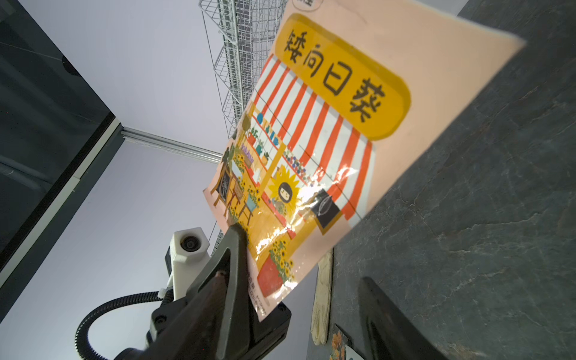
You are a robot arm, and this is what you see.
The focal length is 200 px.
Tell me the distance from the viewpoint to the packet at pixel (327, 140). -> Around 8.8 cm.
